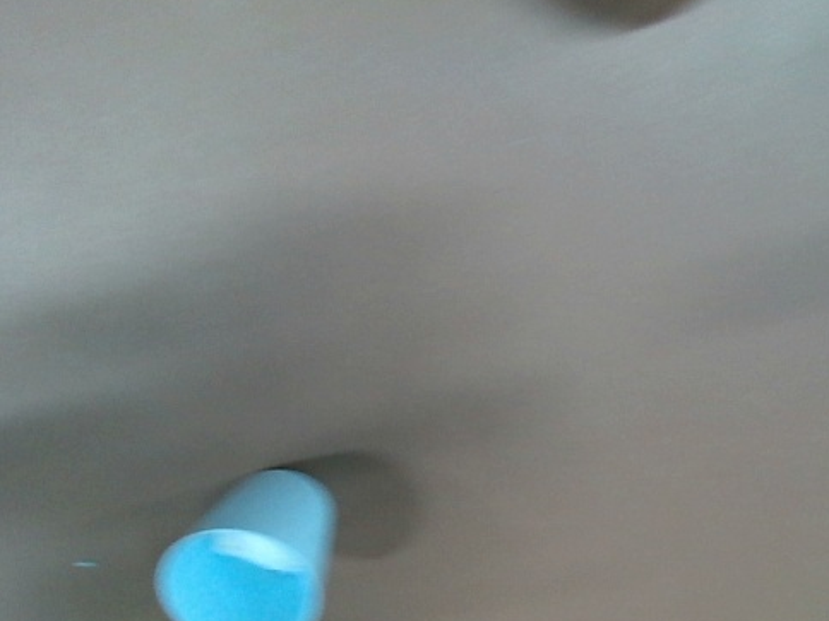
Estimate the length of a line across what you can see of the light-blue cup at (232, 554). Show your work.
Actual size ≈ 7.0 cm
Endpoints: (172, 546), (327, 568)
Size in pixels = √((327 - 172)² + (568 - 546)²) = 157 px
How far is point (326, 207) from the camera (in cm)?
34.1
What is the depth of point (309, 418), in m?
0.385
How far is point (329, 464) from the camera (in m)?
0.397
